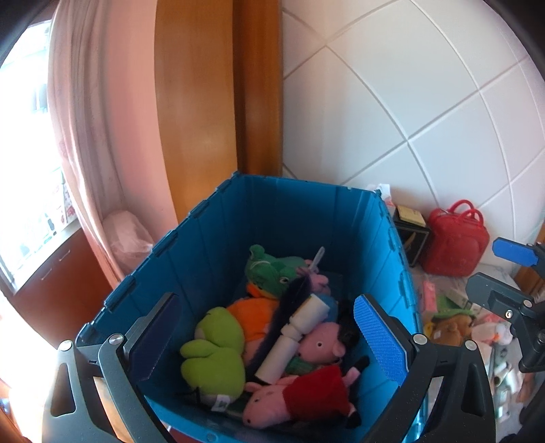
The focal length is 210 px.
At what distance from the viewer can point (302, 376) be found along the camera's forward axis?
30.1 cm

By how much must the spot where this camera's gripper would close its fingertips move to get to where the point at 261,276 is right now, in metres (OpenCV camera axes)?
(-0.015, 0.064, 0.334)

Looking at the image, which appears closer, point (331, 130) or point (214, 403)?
point (214, 403)

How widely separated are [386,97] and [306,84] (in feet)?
0.89

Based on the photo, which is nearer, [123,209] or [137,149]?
[137,149]

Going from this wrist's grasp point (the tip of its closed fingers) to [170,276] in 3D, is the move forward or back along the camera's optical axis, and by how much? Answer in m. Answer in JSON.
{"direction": "forward", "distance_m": 0.198}

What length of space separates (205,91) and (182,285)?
21.27 inches

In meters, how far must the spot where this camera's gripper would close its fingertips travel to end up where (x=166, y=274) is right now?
0.26

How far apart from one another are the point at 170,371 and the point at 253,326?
21.0cm

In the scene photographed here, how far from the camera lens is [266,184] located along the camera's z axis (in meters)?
0.58

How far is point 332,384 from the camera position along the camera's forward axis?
0.820ft

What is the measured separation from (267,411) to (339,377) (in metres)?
0.13

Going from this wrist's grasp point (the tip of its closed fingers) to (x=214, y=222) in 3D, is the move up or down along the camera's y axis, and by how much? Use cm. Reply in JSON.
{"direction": "up", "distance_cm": 5.8}

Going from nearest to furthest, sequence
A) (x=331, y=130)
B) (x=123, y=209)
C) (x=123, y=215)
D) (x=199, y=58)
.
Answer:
(x=199, y=58)
(x=331, y=130)
(x=123, y=215)
(x=123, y=209)

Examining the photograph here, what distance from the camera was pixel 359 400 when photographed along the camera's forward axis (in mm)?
234

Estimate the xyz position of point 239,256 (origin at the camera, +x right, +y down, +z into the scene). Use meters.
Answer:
(-0.083, 0.070, 0.600)

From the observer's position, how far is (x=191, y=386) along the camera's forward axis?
0.854 ft

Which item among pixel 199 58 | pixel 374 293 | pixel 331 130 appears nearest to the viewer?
pixel 374 293

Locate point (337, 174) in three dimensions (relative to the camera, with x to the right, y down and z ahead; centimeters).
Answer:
(24.6, -20.9, 70.7)

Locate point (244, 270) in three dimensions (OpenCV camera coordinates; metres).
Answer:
(-0.075, 0.116, 0.631)

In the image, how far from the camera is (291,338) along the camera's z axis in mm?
377

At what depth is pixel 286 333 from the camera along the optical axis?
38.4cm

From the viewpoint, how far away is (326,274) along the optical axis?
0.67m

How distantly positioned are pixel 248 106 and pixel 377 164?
0.47 meters

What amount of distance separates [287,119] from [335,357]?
70.5 cm

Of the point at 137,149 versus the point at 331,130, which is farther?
the point at 137,149

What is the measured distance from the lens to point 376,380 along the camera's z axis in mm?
220
